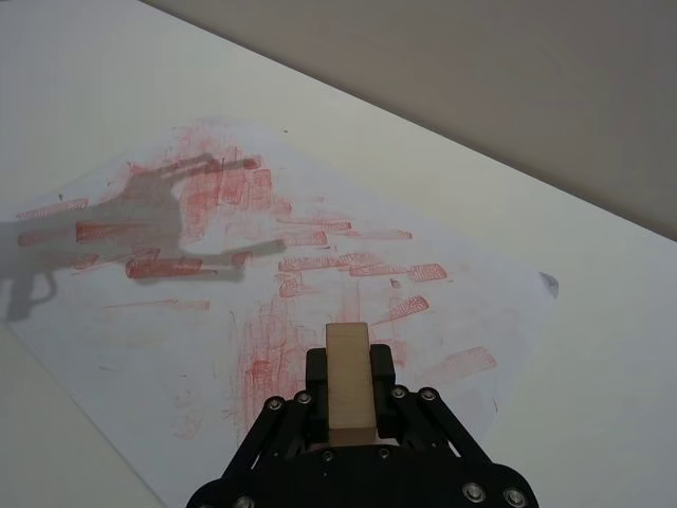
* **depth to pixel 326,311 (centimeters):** 21.6
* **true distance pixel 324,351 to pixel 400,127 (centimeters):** 19.6
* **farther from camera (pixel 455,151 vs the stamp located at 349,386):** pixel 455,151
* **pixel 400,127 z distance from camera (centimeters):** 30.0
